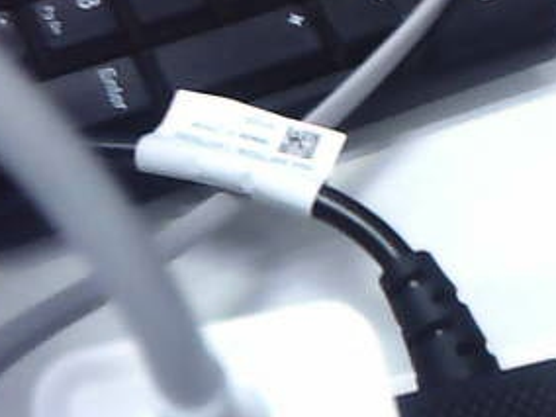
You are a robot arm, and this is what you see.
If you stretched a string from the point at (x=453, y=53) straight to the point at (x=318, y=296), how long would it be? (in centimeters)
Somewhere around 6.2 centimeters.
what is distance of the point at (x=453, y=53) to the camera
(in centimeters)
The point at (x=453, y=53) sits about 19.7 centimeters away.
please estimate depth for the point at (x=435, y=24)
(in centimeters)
Somewhere near 19.7 centimeters.
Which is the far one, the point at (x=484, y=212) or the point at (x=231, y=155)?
the point at (x=484, y=212)
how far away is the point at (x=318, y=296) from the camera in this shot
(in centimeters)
Depth: 18.8 centimeters.
